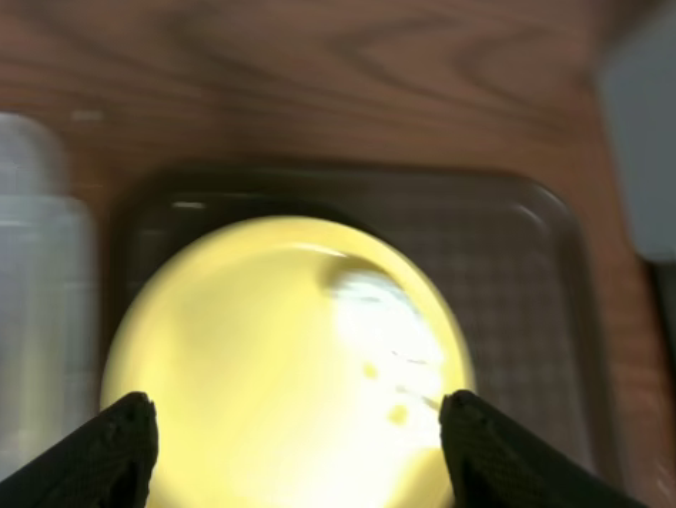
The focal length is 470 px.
**Question:** What is the separation between the fingertips and the dark brown tray at (481,227)?
**Answer:** roughly 24.9 cm

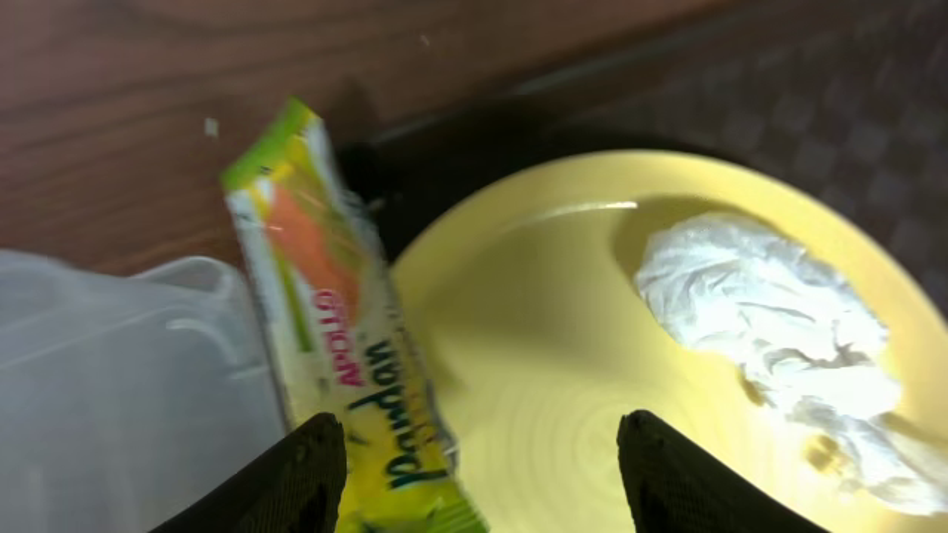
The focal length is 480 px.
**Question:** What is the separation between the fingertips and the plate at (554,356)?
**Answer:** roughly 7.4 cm

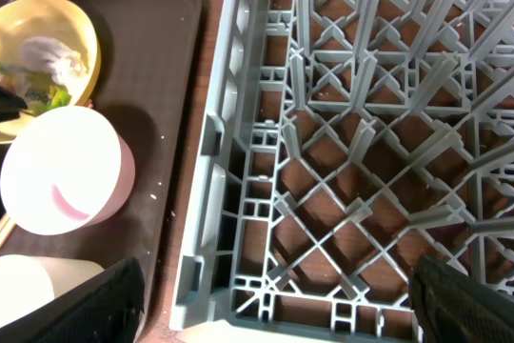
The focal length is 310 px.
**Question:** What is the separation between the fingertips and the dark brown tray at (147,28)?
**Answer:** roughly 36.8 cm

